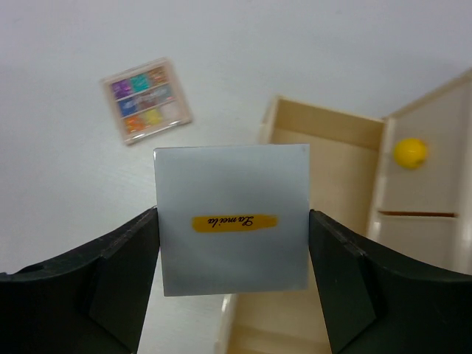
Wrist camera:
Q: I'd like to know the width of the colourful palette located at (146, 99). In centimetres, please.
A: Around 7.2 centimetres, I'd say.
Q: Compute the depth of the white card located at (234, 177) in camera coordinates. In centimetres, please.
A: 14.5 centimetres, roughly.
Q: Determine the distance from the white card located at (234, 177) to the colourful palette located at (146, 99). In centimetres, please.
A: About 19.1 centimetres, straight-line.
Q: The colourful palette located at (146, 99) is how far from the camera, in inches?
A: That's 11.6 inches.
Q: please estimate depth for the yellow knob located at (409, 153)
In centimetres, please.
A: About 19.2 centimetres from the camera.
